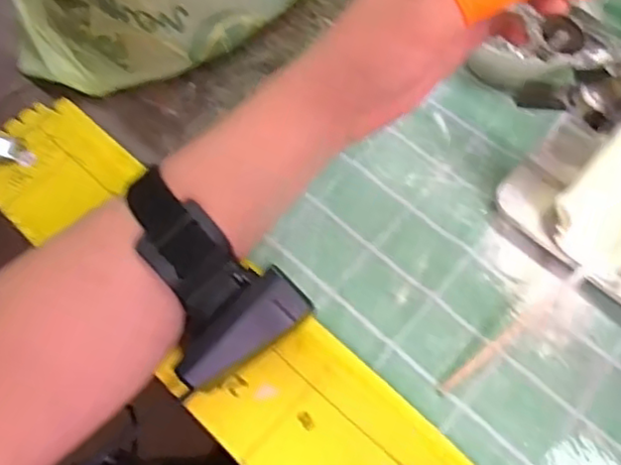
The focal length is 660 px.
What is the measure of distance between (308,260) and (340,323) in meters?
0.044

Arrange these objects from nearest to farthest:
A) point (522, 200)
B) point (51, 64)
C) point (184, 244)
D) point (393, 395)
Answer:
point (184, 244)
point (393, 395)
point (522, 200)
point (51, 64)

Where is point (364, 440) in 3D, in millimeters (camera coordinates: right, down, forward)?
(27, 101, 341)

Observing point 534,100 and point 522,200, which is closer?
point 534,100

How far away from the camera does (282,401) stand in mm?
351

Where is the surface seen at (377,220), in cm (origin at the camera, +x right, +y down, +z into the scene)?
(4.2, -0.9, 42.0)

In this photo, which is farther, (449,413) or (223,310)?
(449,413)

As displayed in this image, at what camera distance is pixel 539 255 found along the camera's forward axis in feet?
1.366

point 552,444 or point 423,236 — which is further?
point 423,236

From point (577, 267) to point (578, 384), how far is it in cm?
6.4

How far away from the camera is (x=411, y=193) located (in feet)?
1.405

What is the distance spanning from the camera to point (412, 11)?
0.302 metres

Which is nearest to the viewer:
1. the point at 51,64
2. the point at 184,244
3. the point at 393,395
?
the point at 184,244

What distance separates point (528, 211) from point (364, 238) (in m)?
0.101

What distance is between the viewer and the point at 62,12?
0.471m

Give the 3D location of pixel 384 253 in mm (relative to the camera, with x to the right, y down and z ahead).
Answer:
(45, 11, 409)

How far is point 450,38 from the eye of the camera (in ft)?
1.015

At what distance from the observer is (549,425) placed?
1.220 ft

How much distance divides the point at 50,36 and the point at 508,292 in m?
0.358

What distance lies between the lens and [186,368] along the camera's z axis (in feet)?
1.079

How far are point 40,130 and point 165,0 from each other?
0.119 m

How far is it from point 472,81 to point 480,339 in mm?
187

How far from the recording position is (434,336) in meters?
0.390
